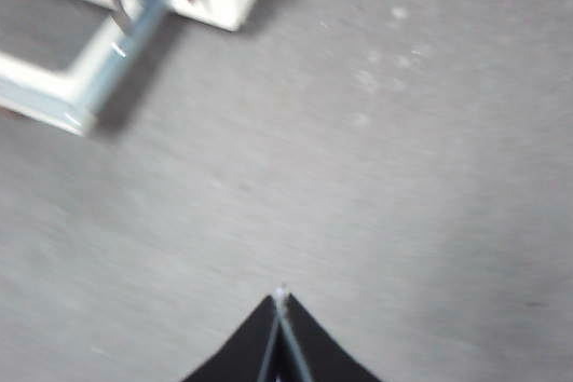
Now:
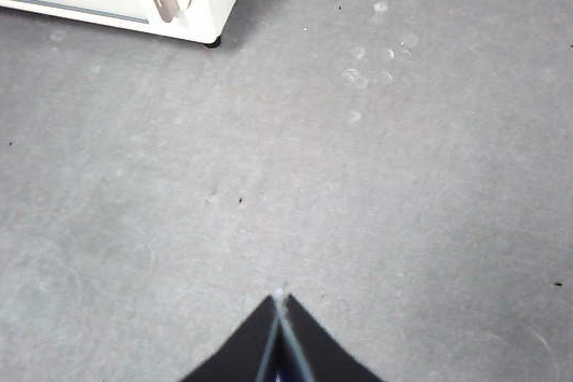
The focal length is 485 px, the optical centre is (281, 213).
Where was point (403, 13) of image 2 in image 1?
[421, 22]
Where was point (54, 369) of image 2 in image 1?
[51, 332]
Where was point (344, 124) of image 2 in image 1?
[353, 126]
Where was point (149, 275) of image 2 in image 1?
[150, 251]
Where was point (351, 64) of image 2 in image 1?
[364, 66]
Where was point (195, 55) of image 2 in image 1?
[214, 38]
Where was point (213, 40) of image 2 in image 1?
[234, 26]
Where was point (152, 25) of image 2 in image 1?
[175, 1]
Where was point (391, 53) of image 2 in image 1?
[403, 60]
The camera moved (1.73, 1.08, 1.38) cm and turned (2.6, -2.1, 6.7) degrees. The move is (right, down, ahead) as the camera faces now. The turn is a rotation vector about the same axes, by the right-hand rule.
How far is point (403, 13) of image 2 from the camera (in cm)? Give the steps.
Match in image 1: (421, 22)
Lens distortion: small
Without the rotation = (421, 22) rotated by (-2.6, 2.1, -6.7) degrees = (416, 29)
Parallax in y = 29 - 13 = 16 px
Pixels from centre = 29 - 213 = -184 px
Depth = (focal length * move down - pixels from centre * move ahead) / parallax = (485 * 1.08 - (-184) * 1.38) / 16 = (523.8 - (-253.92)) / 16 = 777.72 / 16 = 48.6 cm
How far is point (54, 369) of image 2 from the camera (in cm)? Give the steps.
Match in image 1: (51, 332)
Lens distortion: small
Without the rotation = (51, 332) rotated by (-2.6, 2.1, -6.7) degrees = (86, 379)
Parallax in x = 86 - 54 = 32 px
Pixels from centre = 86 - 281 = -195 px
Depth = (focal length * move right - pixels from centre * move ahead) / parallax = (485 * 1.73 - (-195) * 1.38) / 32 = (839.05 - (-269.1)) / 32 = 1108.15 / 32 = 34.6 cm
